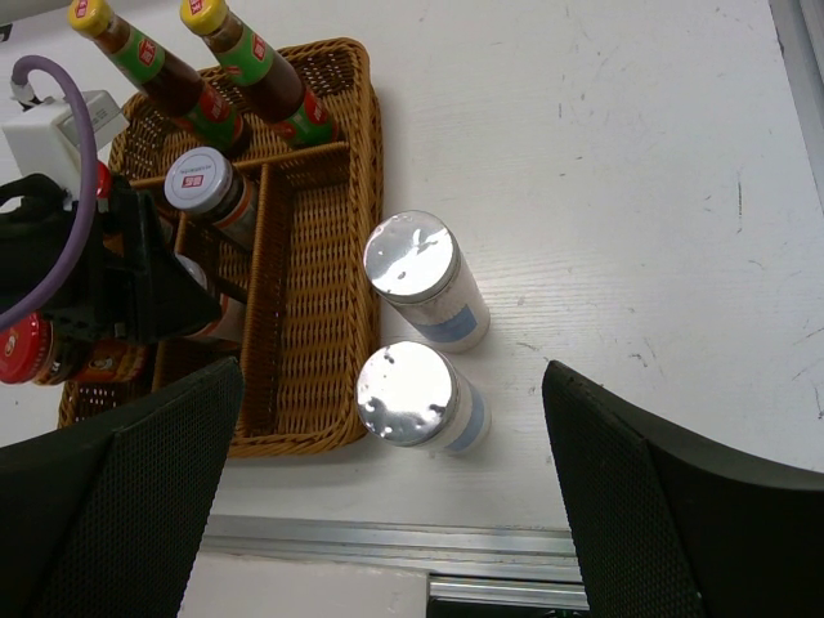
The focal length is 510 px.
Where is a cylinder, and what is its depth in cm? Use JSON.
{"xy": [416, 267], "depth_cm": 30.1}
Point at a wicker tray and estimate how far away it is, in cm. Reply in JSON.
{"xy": [304, 353], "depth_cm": 46.2}
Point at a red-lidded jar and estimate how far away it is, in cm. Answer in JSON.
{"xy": [27, 341], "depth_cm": 36.3}
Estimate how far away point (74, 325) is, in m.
0.325
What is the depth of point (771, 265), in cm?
38.4
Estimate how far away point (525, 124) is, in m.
0.478
